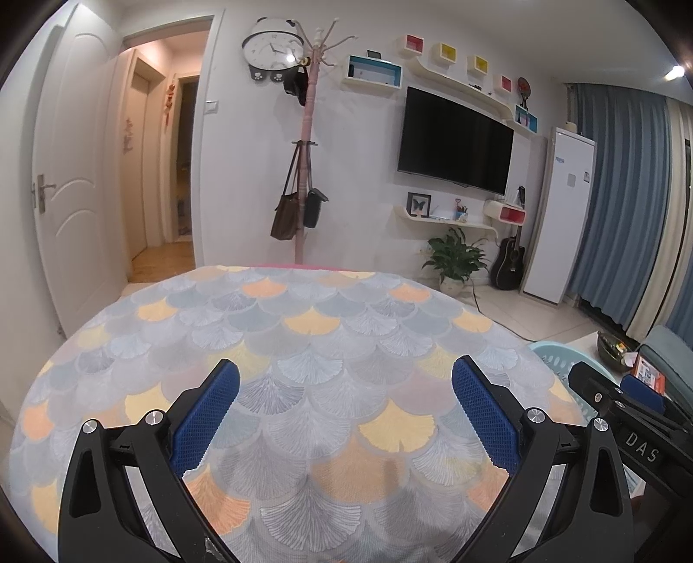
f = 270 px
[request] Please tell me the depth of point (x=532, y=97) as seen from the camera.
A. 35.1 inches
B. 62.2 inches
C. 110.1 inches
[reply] B.
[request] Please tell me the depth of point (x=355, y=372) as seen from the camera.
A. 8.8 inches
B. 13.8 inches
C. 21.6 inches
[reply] A.
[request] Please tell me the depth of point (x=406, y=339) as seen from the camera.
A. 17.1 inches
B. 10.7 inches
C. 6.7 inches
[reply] B.
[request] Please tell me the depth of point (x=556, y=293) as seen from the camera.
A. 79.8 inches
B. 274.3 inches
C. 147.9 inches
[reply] A.
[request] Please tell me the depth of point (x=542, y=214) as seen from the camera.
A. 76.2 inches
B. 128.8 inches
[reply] A.
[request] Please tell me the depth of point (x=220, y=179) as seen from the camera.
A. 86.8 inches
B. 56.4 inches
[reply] B.
